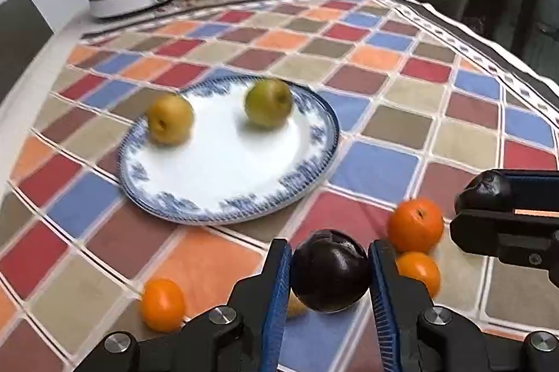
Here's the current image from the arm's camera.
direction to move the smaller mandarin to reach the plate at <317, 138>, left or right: right
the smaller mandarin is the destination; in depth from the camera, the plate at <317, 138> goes closer
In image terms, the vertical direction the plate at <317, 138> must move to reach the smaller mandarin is down.
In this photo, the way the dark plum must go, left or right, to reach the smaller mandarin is left.
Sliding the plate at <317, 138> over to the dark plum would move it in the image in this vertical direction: down.
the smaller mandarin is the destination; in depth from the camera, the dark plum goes farther
